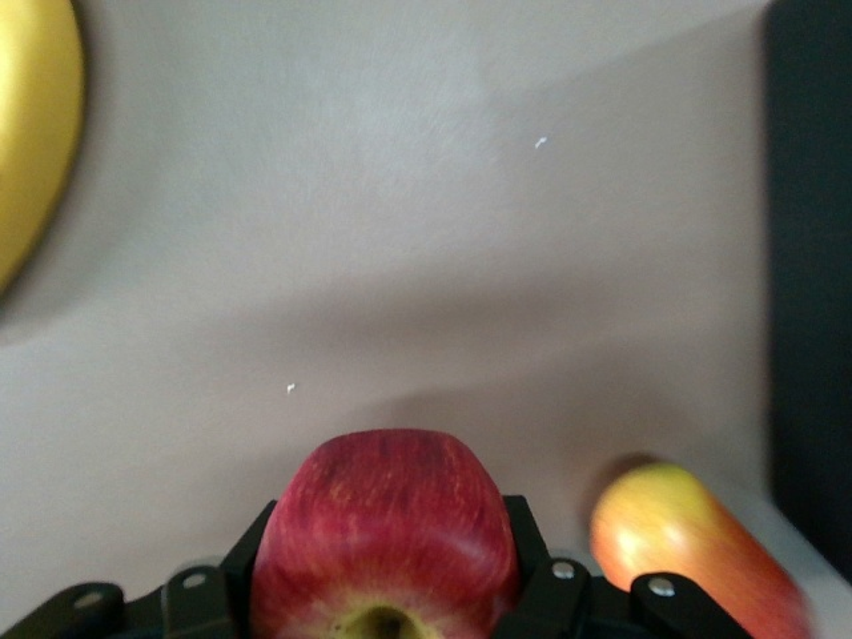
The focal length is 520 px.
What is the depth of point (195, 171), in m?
0.202
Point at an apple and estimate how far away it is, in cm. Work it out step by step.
Location: (385, 531)
Opposite edges: (265, 533), (511, 533)
Span in the image = 511 - 265 = 246 px
Real span ≈ 5.8 cm
Distance from the camera = focal length × real span / span in the image = 520 × 5.8 / 246 = 12.3 cm
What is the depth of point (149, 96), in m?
0.196
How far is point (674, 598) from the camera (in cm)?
9.9
